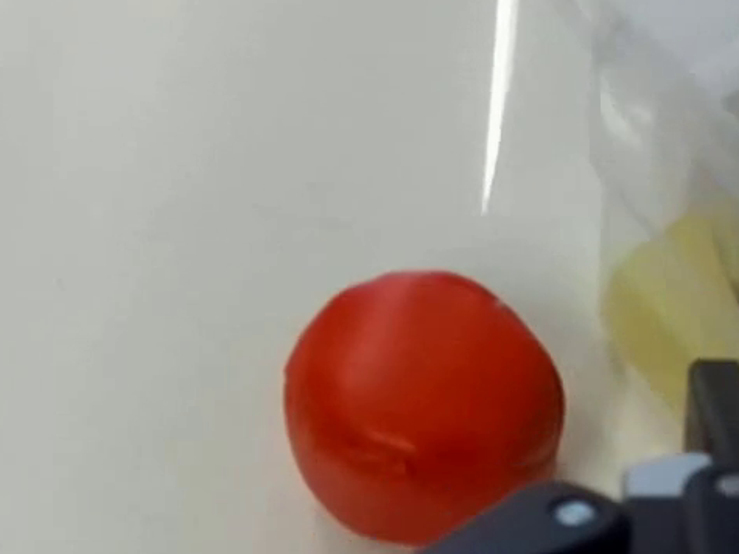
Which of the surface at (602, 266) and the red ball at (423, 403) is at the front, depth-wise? The red ball at (423, 403)
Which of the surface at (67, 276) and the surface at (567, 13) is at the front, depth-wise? The surface at (67, 276)
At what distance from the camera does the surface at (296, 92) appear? Roughly 31.5 cm
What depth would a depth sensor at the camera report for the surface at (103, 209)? Roughly 29.5 cm
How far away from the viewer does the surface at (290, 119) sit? Roughly 31.0 cm
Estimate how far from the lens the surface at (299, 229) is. Roughly 29.2 cm
